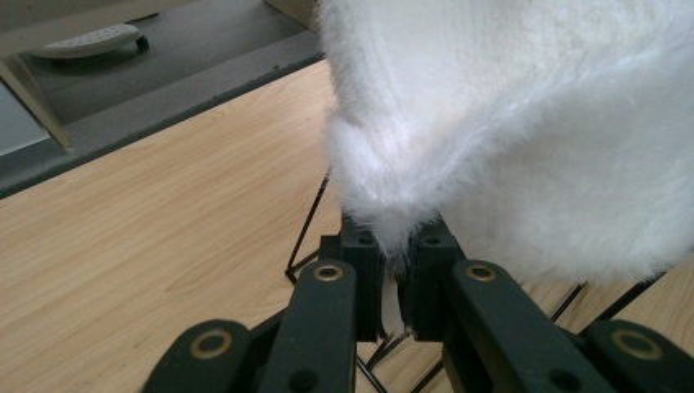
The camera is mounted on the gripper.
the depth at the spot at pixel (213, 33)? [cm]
168.5 cm.

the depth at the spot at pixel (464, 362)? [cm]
7.0 cm.

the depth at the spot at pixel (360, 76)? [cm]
11.2 cm.

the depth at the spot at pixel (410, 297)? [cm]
8.7 cm.

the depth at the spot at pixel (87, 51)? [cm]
142.7 cm.

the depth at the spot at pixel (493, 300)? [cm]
6.3 cm.

